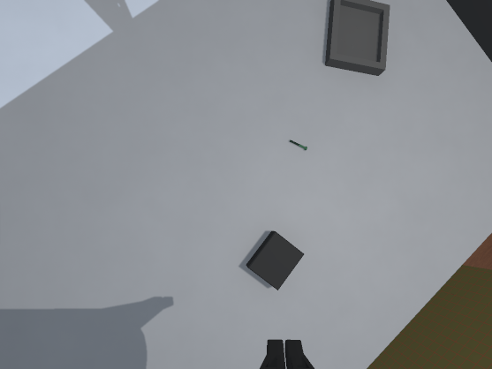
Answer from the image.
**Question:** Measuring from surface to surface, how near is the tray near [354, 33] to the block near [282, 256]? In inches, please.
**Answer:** 9

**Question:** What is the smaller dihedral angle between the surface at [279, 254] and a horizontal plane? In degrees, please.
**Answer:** 0

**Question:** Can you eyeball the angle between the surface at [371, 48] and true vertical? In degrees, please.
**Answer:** 90

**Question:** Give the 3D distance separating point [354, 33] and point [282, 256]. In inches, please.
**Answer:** 12

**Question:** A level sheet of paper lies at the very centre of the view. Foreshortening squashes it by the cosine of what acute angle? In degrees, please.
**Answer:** 9

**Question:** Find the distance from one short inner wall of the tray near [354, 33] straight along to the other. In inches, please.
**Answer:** 3

